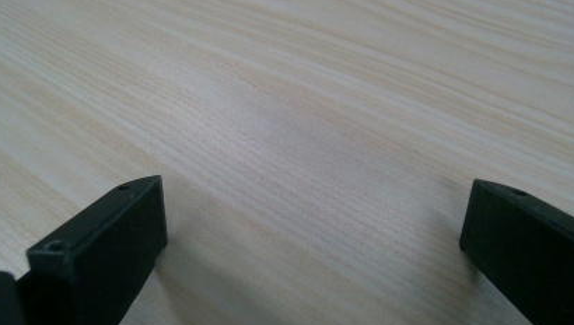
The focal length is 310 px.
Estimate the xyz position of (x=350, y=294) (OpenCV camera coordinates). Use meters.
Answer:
(0.019, 0.039, 0.090)

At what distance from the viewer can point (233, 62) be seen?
132mm

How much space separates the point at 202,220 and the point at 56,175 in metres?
0.057

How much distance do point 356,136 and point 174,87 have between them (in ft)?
0.251

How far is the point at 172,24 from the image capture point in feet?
0.469

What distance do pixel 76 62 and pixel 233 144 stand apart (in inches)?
3.29

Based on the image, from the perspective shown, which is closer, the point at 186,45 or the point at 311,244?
the point at 311,244

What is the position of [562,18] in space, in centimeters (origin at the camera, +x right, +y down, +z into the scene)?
(13.0, -6.8, 14.6)

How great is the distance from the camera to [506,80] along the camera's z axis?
128mm

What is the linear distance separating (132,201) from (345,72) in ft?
0.324

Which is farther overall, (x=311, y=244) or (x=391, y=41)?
(x=391, y=41)

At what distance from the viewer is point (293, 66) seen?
131 millimetres

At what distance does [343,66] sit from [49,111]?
0.400 feet

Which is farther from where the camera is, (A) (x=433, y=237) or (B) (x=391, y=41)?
(B) (x=391, y=41)

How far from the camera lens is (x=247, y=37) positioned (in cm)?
13.9

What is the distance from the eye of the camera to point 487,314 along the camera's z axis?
8.9cm

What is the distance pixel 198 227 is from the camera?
9.9 cm

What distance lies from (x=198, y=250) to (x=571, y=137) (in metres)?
0.142

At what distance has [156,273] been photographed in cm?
9.3

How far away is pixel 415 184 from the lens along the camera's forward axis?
0.350 ft

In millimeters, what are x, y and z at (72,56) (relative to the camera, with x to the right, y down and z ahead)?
(-96, -47, 133)
